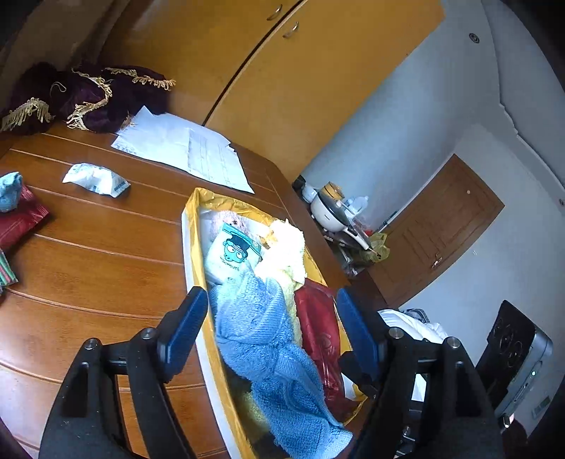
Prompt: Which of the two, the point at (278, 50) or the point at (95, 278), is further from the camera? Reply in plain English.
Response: The point at (278, 50) is further.

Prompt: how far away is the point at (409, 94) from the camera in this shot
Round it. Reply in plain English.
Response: I'd estimate 129 cm.

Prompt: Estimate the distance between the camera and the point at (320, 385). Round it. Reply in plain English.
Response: Close to 14 cm.

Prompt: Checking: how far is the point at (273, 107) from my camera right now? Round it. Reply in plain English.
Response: Estimated at 59 cm.

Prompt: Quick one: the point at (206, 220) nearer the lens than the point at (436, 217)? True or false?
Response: true

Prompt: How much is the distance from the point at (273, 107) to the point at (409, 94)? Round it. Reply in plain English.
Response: The distance is about 156 cm.

